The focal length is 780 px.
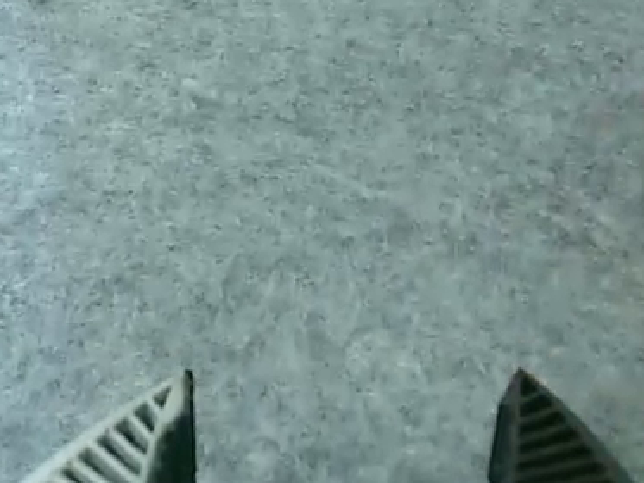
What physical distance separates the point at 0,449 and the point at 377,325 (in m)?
0.098

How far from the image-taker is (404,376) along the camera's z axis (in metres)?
0.195

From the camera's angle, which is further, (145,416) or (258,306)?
(258,306)

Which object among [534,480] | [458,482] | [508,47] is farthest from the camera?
[508,47]

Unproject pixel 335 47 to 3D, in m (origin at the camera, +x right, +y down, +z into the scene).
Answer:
(0.004, -0.061, 0.249)

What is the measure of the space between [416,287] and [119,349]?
0.079 m

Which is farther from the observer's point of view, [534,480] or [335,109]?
[335,109]

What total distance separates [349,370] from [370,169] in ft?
0.203

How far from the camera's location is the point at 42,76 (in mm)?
242

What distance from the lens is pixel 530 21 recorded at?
25.7cm

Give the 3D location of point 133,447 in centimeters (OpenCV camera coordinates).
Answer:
(-2.6, 2.8, 10.5)

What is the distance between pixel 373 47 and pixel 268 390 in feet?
0.387

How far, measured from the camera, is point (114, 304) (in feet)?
0.667

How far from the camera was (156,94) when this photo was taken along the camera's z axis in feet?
0.783

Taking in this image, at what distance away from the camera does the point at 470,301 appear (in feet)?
0.676

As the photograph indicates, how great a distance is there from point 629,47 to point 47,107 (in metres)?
0.182

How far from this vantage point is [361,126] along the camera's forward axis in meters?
0.234

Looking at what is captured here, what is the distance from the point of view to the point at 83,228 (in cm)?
21.5

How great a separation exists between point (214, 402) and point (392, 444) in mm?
45

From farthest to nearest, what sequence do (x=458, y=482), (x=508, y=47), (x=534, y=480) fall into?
(x=508, y=47) → (x=458, y=482) → (x=534, y=480)

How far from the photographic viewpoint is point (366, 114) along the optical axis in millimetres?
236

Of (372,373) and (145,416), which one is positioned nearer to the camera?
(145,416)

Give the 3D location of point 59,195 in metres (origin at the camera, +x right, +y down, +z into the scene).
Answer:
(-0.075, -0.013, 0.220)
